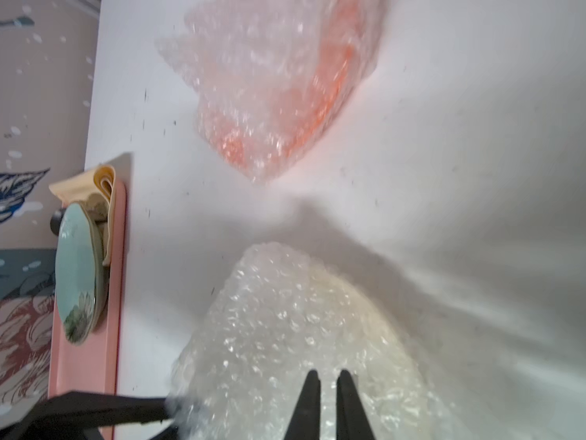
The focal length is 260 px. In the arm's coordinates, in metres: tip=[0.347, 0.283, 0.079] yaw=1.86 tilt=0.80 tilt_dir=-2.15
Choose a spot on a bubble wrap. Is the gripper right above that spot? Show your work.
Bubble wrap: pixel (273, 61)
Going straight down, the gripper lands at: (392, 341)
Error right in the image ≈ -0.051 m
Error up in the image ≈ 0.151 m
Image right, in the arm's axes = (cos(yaw), sin(yaw)) = (cos(1.86), sin(1.86)) = (-0.285, 0.958)
Image up, in the arm's axes = (-sin(yaw), cos(yaw)) = (-0.958, -0.285)
Move = error right · image right + error up · image up = -0.051 · (-0.285, 0.958) + 0.151 · (-0.958, -0.285) = (-0.130, -0.092) m
New position = tip + move = (0.347, 0.283) + (-0.130, -0.092) = (0.217, 0.191) m
Length of the move = √((-0.130)² + (-0.092)²) = 0.159 m
Lined up (within 0.02 m)? 0.159 ≥ 0.02, so no
